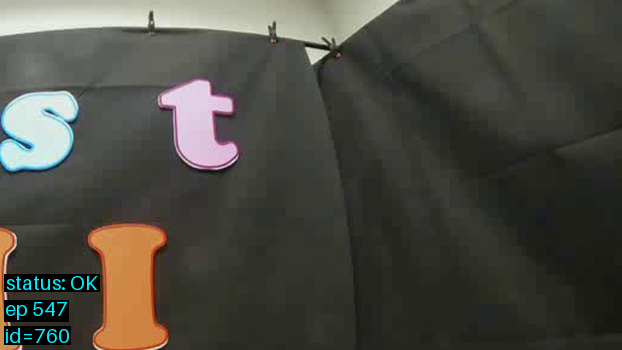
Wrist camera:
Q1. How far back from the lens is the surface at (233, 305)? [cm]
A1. About 84.1 cm.

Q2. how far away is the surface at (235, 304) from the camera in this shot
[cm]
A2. It's about 84.5 cm away.

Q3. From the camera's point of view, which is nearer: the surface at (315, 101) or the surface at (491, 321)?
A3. The surface at (491, 321), it seems.

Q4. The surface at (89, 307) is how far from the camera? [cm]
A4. The camera is 67.0 cm from the surface at (89, 307).

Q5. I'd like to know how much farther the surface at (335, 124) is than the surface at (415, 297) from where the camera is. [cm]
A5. About 38.7 cm further away.

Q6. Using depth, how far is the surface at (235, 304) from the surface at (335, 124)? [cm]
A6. 72.4 cm or so.

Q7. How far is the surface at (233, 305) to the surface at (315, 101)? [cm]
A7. ~74.9 cm

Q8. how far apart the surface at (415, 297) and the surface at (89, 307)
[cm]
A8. The distance is about 76.1 cm.

